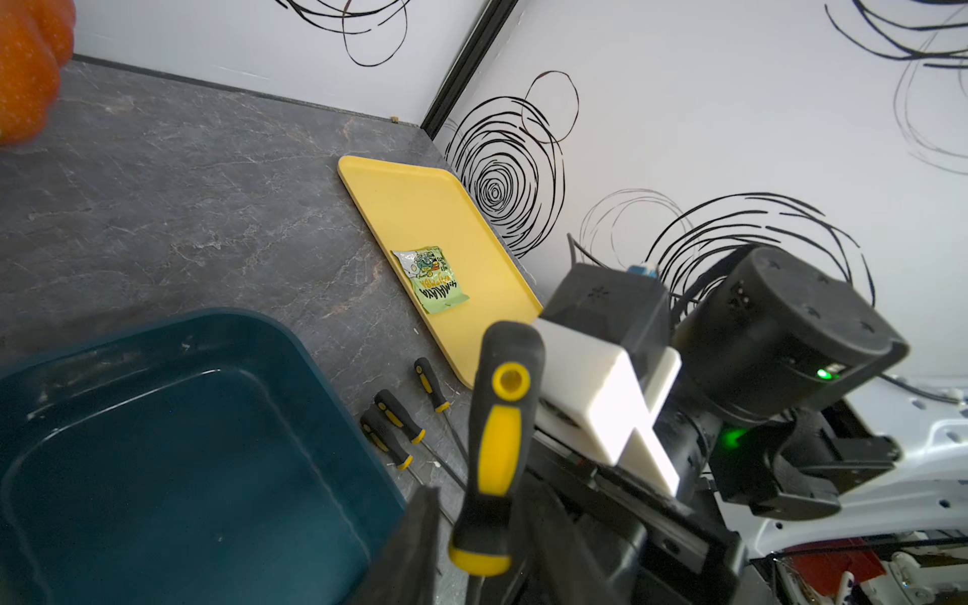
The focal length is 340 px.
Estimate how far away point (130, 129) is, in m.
0.335
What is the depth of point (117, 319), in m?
0.252
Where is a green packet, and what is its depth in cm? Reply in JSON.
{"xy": [434, 278], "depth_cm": 49.2}
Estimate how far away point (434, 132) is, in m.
0.796
